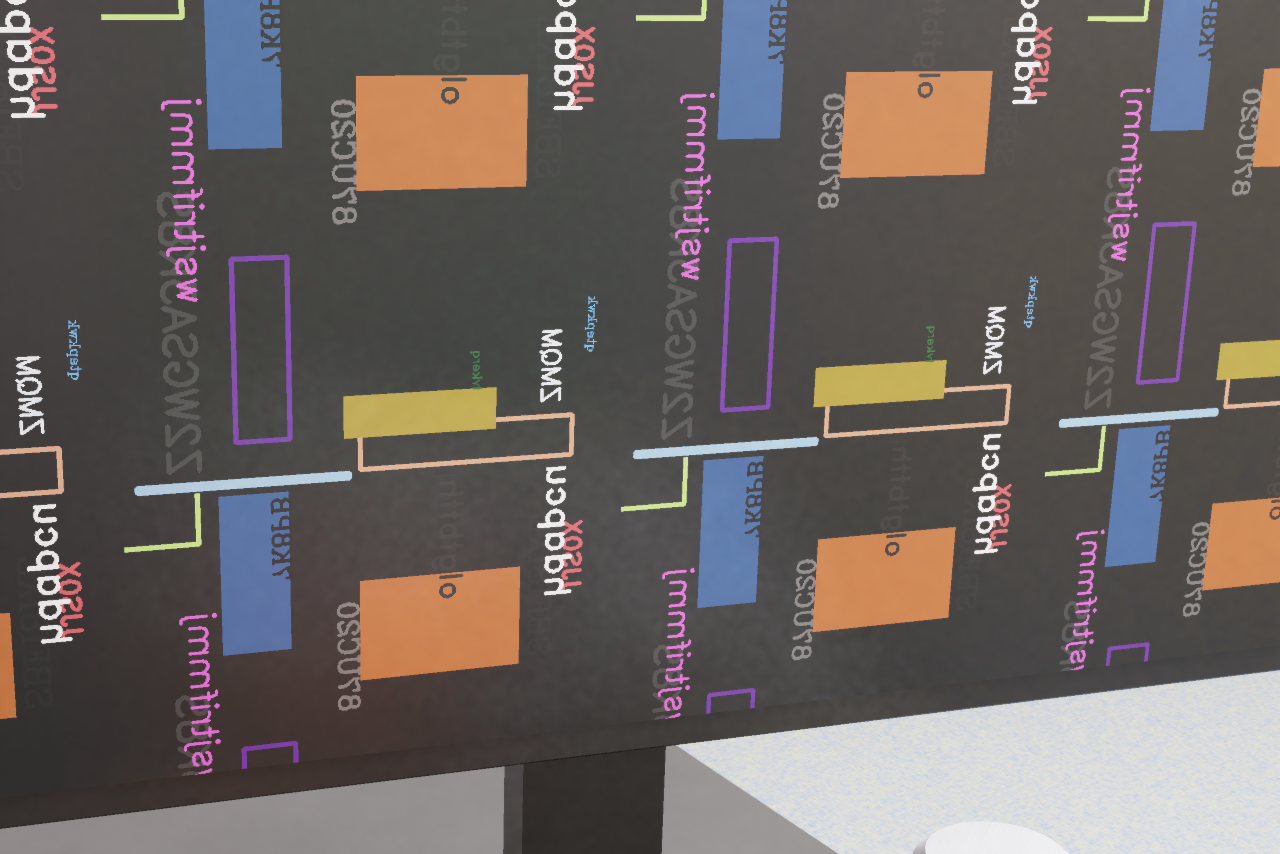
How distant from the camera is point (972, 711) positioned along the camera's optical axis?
122.90 inches

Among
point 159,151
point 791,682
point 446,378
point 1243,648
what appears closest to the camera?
point 159,151

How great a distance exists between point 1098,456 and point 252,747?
1.085 ft

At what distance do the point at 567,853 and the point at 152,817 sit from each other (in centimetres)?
26.1

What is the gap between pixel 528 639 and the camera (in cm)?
70.3

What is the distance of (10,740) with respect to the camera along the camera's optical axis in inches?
25.63

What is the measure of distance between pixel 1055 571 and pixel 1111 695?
2527mm

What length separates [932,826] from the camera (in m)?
2.75

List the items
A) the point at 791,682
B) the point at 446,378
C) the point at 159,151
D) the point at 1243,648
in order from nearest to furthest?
the point at 159,151, the point at 446,378, the point at 791,682, the point at 1243,648

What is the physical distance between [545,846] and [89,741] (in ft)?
0.57

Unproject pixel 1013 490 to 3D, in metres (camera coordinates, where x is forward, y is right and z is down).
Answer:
(0.753, 0.140, 0.024)

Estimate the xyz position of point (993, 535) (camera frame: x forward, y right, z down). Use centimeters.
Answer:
(75.5, 13.3, 4.1)

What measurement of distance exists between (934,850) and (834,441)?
0.520ft

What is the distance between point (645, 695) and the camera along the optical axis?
28.54 inches

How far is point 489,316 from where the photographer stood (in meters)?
0.67

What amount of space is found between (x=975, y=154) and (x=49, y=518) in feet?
1.11

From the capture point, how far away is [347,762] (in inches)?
27.31

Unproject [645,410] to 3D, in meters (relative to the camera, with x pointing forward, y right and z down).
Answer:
(0.693, 0.002, -0.006)

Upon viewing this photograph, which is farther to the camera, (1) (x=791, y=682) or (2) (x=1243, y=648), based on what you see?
(2) (x=1243, y=648)

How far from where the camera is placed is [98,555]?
643 mm

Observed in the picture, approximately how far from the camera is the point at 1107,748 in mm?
3009
